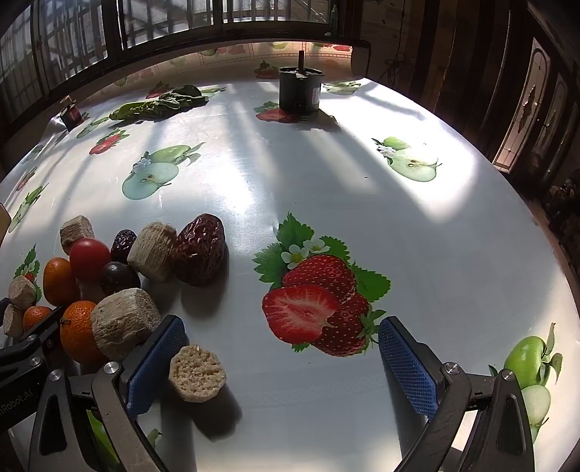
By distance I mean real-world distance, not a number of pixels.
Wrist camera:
**What's the as-the-crow-flies distance from the spot at pixel column 202, row 296 to the spot at pixel column 376, row 229? Write numbers in words.**
one hundred twenty millimetres

**Which is closest to the camera between the spot at pixel column 283, row 137 and the spot at pixel column 376, row 229?**
the spot at pixel column 376, row 229

**How far away does the spot at pixel column 93, row 198 sit from the point where this was shot? Write numbers in words.**
one hundred seventy-one millimetres

**Estimate the distance that separates the spot at pixel column 93, row 198 and the spot at pixel column 350, row 426. Write numbers in words.**
two hundred seventy-four millimetres

**depth of the spot at pixel column 238, row 361
Write numbers in words.**
ninety-eight millimetres

**The spot at pixel column 350, row 426 or the spot at pixel column 202, row 296: which one is farther away from the camera?**
the spot at pixel column 202, row 296

**Please compute the straight-line distance between the spot at pixel column 390, row 350 and the spot at pixel column 238, row 361. Write numbers in words.**
seventy-two millimetres

